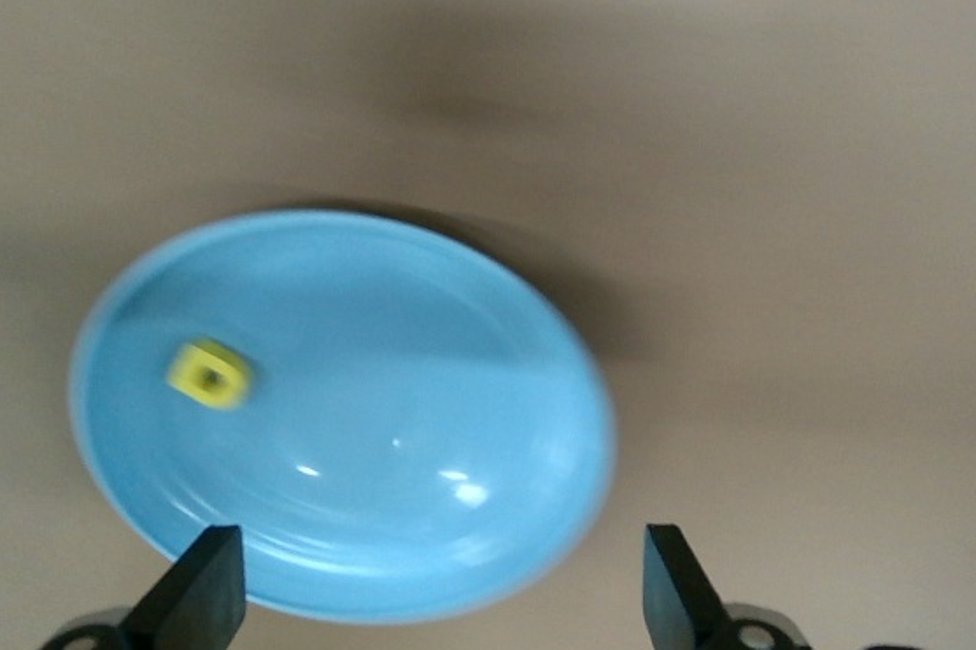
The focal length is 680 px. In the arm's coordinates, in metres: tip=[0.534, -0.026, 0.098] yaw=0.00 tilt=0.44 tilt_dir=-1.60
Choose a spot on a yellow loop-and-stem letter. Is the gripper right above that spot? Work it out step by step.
Yellow loop-and-stem letter: pixel (205, 375)
Spot straight below the gripper: (462, 315)
Gap right in the image ~ -0.100 m
Gap up in the image ~ -0.023 m
Image right, in the arm's axes = (cos(yaw), sin(yaw)) = (cos(0.00), sin(0.00)) = (1.000, 0.000)
Image up, in the arm's axes = (-sin(yaw), cos(yaw)) = (0.000, 1.000)
Move = gap right * image right + gap up * image up = -0.100 * (1.000, 0.000) + (-0.023) * (0.000, 1.000) = (-0.100, -0.023) m
Goal = tip + move = (0.534, -0.026) + (-0.100, -0.023) = (0.434, -0.049) m
Length of the move = sqrt((-0.100)**2 + (-0.023)**2) = 0.103 m
Lined up (within 0.02 m)? 0.103 >= 0.02, so no
